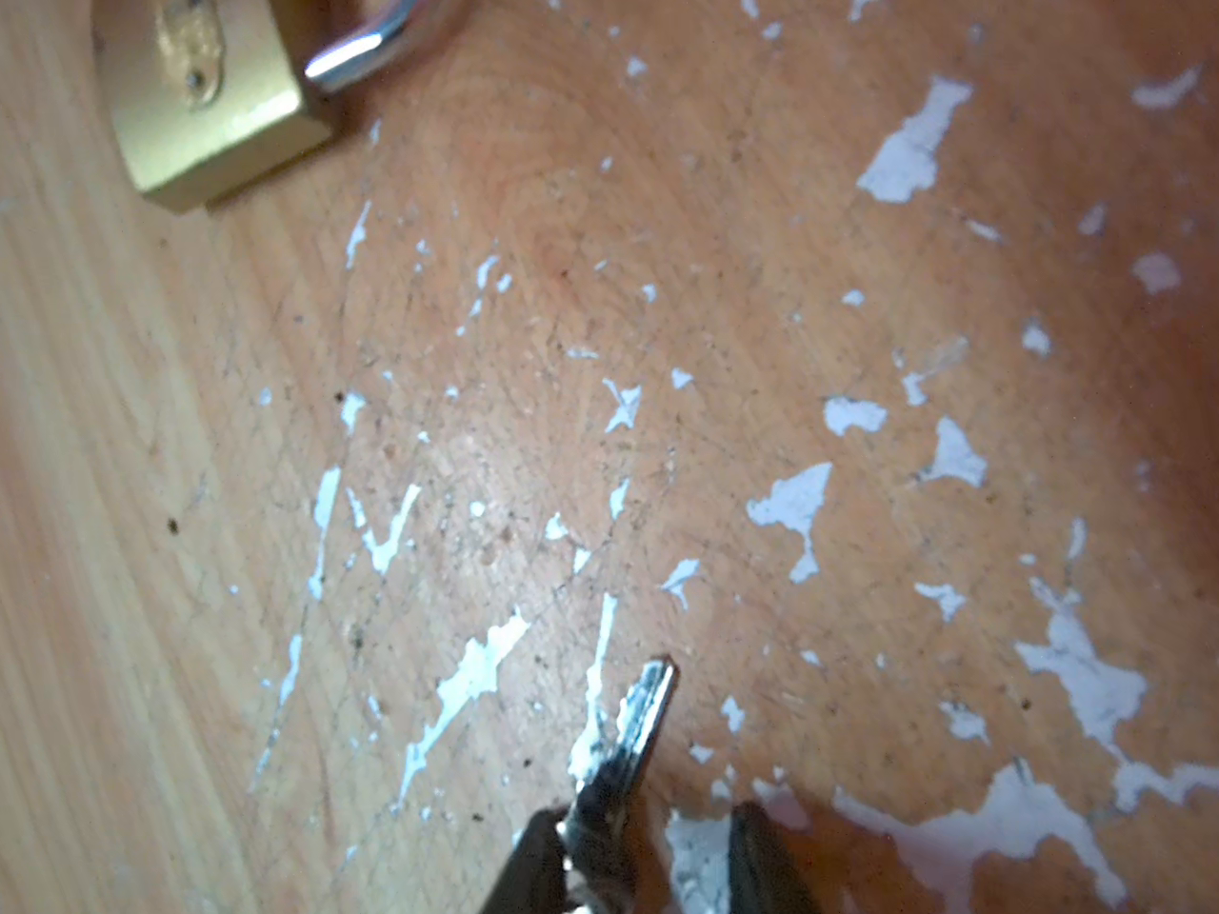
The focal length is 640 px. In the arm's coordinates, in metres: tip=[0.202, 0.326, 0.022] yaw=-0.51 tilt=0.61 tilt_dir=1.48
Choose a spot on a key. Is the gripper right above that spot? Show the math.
Key: at (626, 743)
Where the gripper would land: (653, 814)
Offset right in the image: about -0.004 m
Offset up in the image: about 0.010 m
Image right, in the arm's axes = (cos(yaw), sin(yaw)) = (cos(-0.51), sin(-0.51)) = (0.873, -0.488)
Image up, in the arm's axes = (-sin(yaw), cos(yaw)) = (0.488, 0.873)
Move = offset right * image right + offset up * image up = -0.004 * (0.873, -0.488) + 0.010 * (0.488, 0.873) = (0.001, 0.011) m
Goal = tip + move = (0.202, 0.326) + (0.001, 0.011) = (0.203, 0.337) m
Length of the move = sqrt(0.001^2 + 0.011^2) = 0.011 m
Lined up (within 0.02 m)? 0.011 < 0.02, so yes
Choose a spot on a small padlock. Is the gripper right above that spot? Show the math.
Small padlock: at (199, 89)
Where the gripper would land: (653, 814)
Offset right in the image: about -0.080 m
Offset up in the image: about 0.117 m
Image right, in the arm's axes = (cos(yaw), sin(yaw)) = (cos(-0.51), sin(-0.51)) = (0.873, -0.488)
Image up, in the arm's axes = (-sin(yaw), cos(yaw)) = (0.488, 0.873)
Move = offset right * image right + offset up * image up = -0.080 * (0.873, -0.488) + 0.117 * (0.488, 0.873) = (-0.013, 0.141) m
Goal = tip + move = (0.202, 0.326) + (-0.013, 0.141) = (0.189, 0.467) m
Length of the move = sqrt((-0.013)^2 + 0.141^2) = 0.142 m
Lined up (within 0.02 m)? 0.142 >= 0.02, so no
